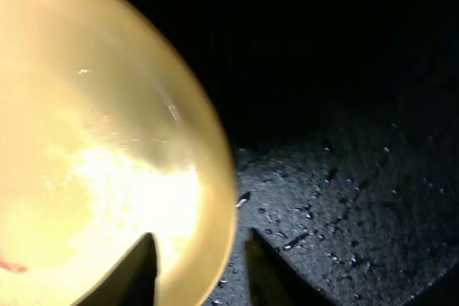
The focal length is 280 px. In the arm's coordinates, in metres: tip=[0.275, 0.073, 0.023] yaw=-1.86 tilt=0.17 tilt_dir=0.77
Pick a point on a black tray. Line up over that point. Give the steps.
Black tray: pixel (349, 127)
Where the gripper would land: (203, 211)
Error right in the picture ≈ 0.055 m
Error up in the picture ≈ 0.038 m
Picture right, in the arm's axes = (cos(yaw), sin(yaw)) = (cos(-1.86), sin(-1.86)) = (-0.285, -0.958)
Picture up, in the arm's axes = (-sin(yaw), cos(yaw)) = (0.958, -0.285)
Move = error right · picture right + error up · picture up = 0.055 · (-0.285, -0.958) + 0.038 · (0.958, -0.285) = (0.021, -0.064) m
Goal = tip + move = (0.275, 0.073) + (0.021, -0.064) = (0.296, 0.009) m
Length of the move = √(0.021² + (-0.064)²) = 0.067 m
Lined up before the move (within 0.02 m)? 0.067 ≥ 0.02, so no
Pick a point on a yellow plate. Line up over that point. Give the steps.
Yellow plate: pixel (53, 153)
Where the gripper would land: (203, 211)
Error right in the picture ≈ -0.064 m
Error up in the picture ≈ 0.025 m
Picture right, in the arm's axes = (cos(yaw), sin(yaw)) = (cos(-1.86), sin(-1.86)) = (-0.285, -0.958)
Picture up, in the arm's axes = (-sin(yaw), cos(yaw)) = (0.958, -0.285)
Move = error right · picture right + error up · picture up = -0.064 · (-0.285, -0.958) + 0.025 · (0.958, -0.285) = (0.042, 0.054) m
Goal = tip + move = (0.275, 0.073) + (0.042, 0.054) = (0.317, 0.127) m
Length of the move = √(0.042² + 0.054²) = 0.068 m
Lined up before the move (within 0.02 m)? 0.068 ≥ 0.02, so no
